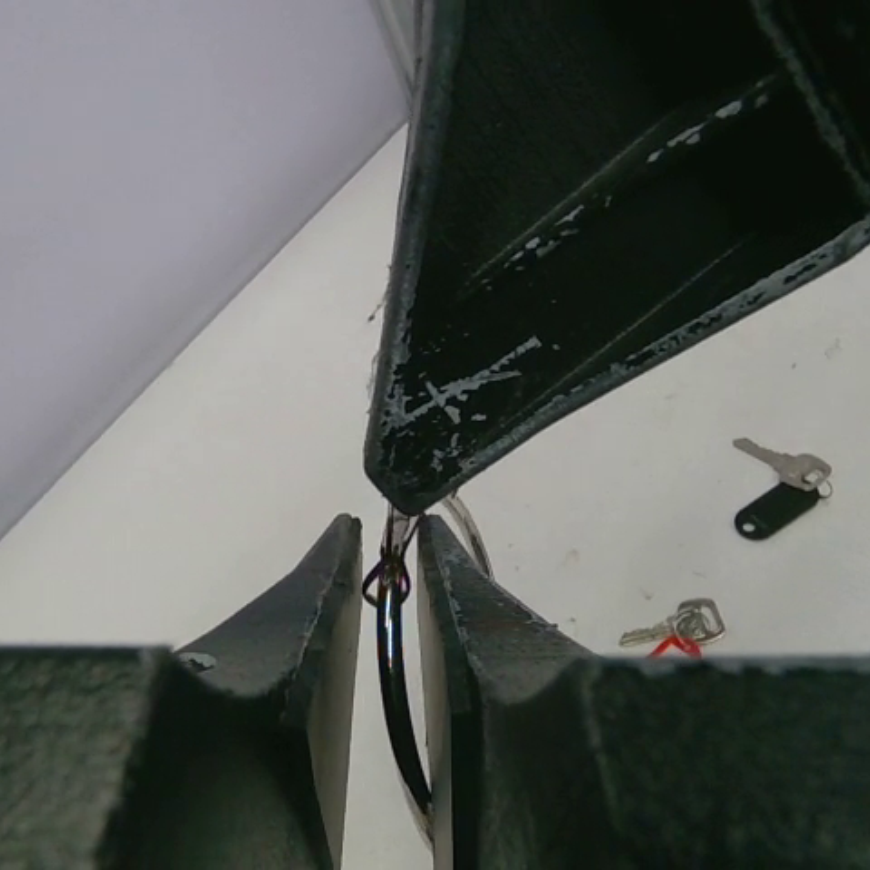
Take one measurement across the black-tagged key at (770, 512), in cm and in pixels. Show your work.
Real size ≈ 4.3 cm
Edge pixels: (740, 534), (804, 489)
Apparent size = √((804 - 740)² + (534 - 489)²) = 78 px
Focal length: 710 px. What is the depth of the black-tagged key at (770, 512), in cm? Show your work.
Depth = focal length · real size / apparent size = 710 · 4.3 / 78 = 39.1 cm
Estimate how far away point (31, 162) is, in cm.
59.6
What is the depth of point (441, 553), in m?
0.12
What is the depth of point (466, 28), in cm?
8.6
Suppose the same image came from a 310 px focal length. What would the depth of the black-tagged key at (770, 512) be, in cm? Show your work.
Depth = focal length · real size / apparent size = 310 · 4.3 / 78 = 17.1 cm
